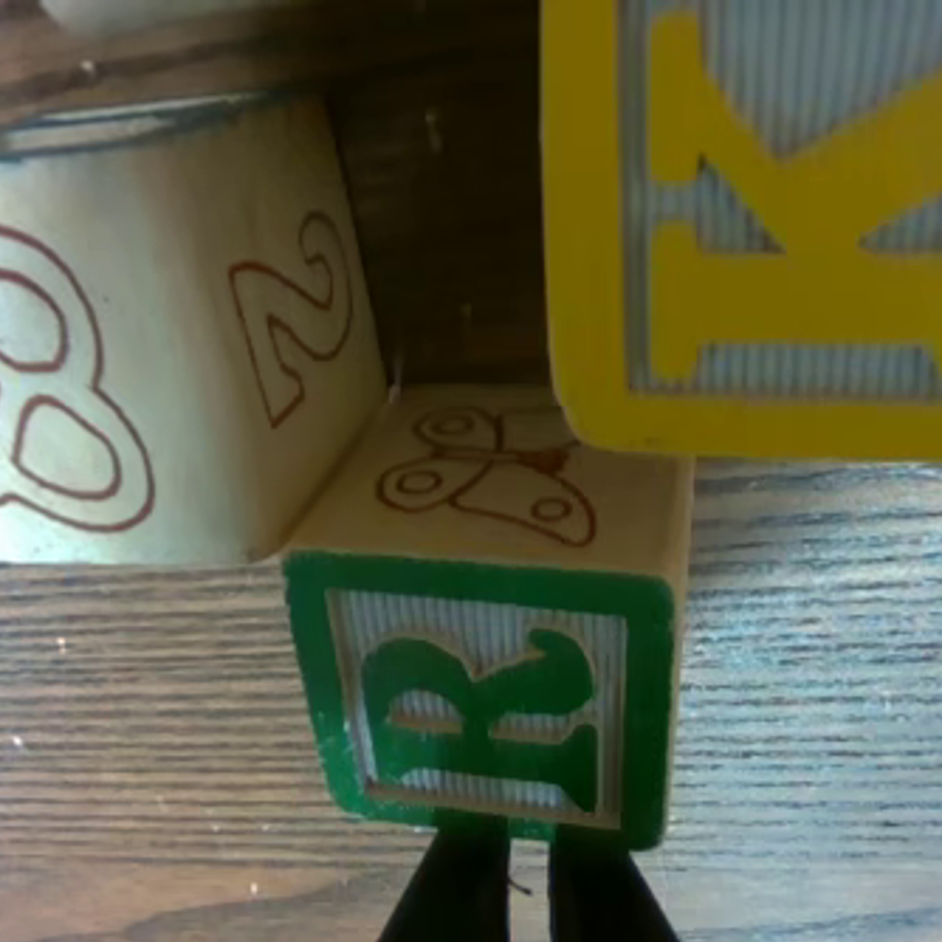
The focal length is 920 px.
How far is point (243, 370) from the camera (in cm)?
6.5
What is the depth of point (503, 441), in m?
0.08
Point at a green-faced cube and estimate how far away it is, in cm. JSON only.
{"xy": [489, 545], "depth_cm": 6.7}
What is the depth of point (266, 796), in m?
0.13
